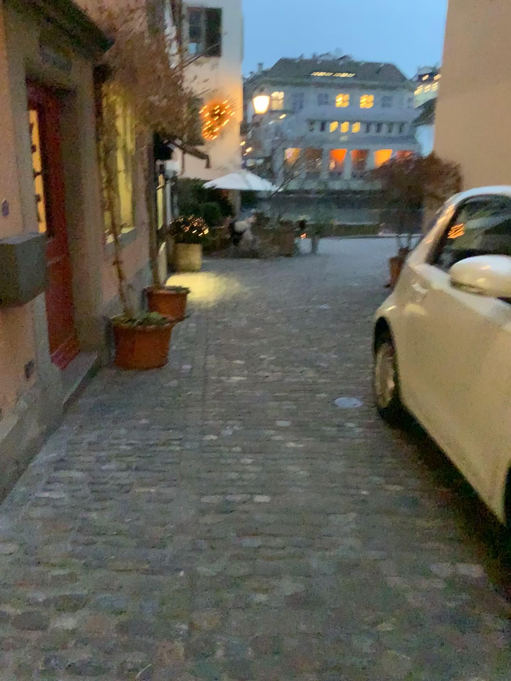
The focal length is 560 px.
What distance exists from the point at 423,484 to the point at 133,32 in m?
3.46

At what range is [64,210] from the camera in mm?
4031

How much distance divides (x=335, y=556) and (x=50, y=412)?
1.89m

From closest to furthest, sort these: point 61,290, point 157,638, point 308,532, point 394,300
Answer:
1. point 157,638
2. point 308,532
3. point 394,300
4. point 61,290

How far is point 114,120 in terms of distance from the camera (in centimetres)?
439

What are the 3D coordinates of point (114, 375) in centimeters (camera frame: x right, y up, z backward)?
(-106, -32, -424)

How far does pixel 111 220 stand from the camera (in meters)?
4.61

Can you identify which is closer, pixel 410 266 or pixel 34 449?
pixel 34 449

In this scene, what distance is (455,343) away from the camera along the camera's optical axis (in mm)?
2367

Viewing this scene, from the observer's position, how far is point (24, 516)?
7.61ft

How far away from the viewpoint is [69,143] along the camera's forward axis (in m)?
3.98

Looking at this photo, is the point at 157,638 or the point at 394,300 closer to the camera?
the point at 157,638

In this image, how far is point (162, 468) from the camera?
9.20 ft

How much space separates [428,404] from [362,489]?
52cm

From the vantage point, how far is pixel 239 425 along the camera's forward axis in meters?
3.38

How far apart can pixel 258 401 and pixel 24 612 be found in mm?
2188

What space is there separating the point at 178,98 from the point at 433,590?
4.15 m

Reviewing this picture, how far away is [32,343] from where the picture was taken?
2881 mm

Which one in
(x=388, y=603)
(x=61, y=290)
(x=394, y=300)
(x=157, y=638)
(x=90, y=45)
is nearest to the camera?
(x=157, y=638)

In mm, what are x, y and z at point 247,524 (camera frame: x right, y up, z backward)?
(-29, -798, -2342)

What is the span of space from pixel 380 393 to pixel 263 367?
1.16 meters

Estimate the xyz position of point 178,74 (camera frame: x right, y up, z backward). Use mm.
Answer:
(-600, 2041, -4426)

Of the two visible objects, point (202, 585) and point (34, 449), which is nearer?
point (202, 585)
